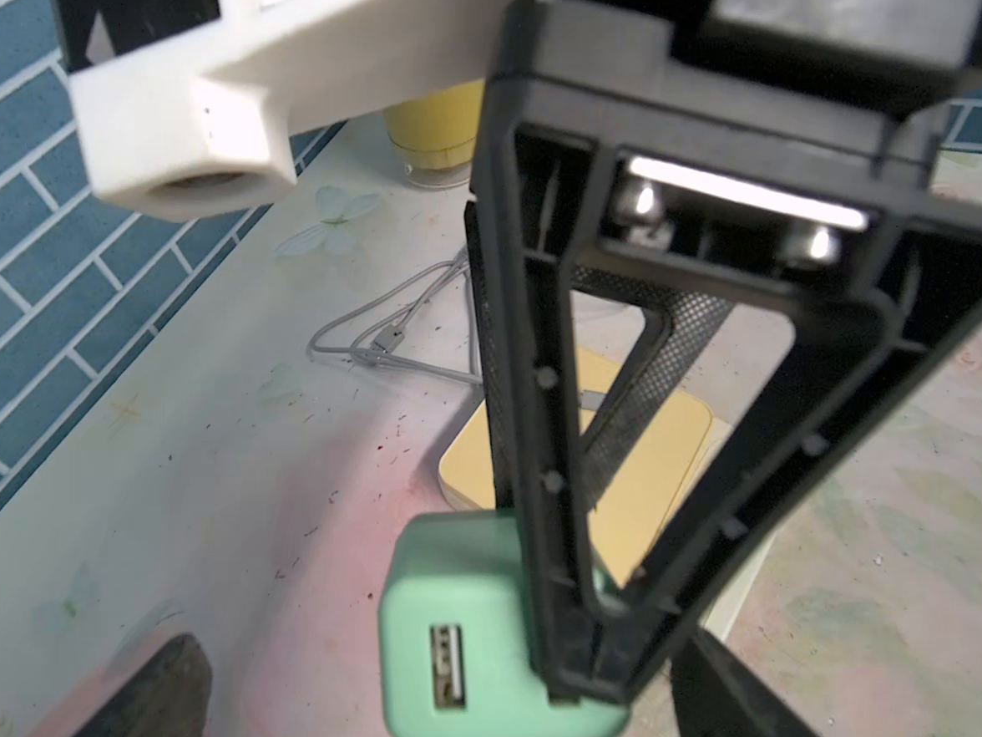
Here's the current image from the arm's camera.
Aiming the tool tip at the green adapter at (x=463, y=688) without moving forward requires 5 mm right and 14 mm down.
